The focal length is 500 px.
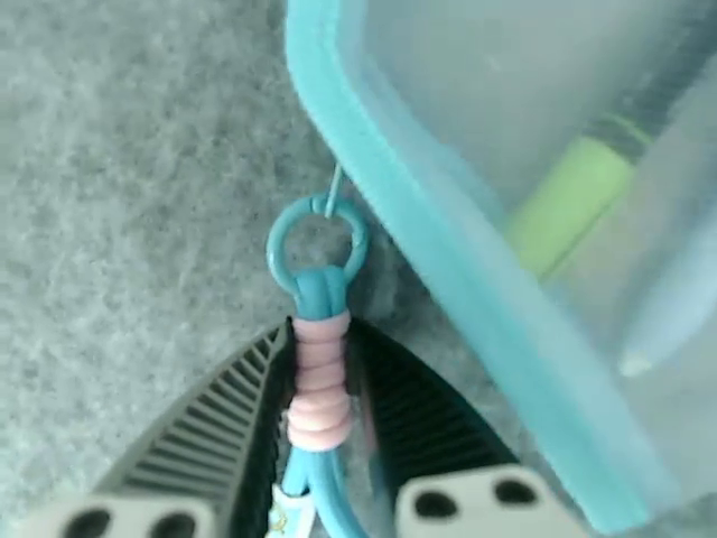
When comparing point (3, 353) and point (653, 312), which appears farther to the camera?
point (3, 353)

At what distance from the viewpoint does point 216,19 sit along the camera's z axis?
0.349 ft

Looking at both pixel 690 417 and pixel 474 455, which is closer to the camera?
pixel 474 455

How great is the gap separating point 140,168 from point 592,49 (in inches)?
3.96

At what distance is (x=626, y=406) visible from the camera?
0.12 meters

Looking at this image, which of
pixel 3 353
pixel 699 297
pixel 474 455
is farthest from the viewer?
pixel 3 353

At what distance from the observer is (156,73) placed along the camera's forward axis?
0.368ft

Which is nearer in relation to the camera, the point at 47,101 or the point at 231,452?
the point at 231,452

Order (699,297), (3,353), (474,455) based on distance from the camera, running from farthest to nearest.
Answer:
(3,353) > (699,297) > (474,455)

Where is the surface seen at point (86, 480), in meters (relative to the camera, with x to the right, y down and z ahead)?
(-0.083, 0.063, 0.154)

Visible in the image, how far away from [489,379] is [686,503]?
0.06m

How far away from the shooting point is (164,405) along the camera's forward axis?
0.14m

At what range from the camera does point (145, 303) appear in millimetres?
131

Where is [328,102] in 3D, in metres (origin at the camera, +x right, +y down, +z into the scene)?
(-0.006, -0.035, 0.104)

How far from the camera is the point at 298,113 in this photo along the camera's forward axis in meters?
0.11

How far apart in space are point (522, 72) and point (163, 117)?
0.257 ft

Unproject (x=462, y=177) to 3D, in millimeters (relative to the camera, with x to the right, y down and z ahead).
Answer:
(22, -21, 109)

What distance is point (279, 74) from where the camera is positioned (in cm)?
10.8

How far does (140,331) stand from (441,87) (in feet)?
0.32

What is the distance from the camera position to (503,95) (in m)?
0.10

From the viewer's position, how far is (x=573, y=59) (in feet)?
0.33

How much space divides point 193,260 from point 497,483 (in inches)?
3.38

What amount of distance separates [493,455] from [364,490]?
0.06m
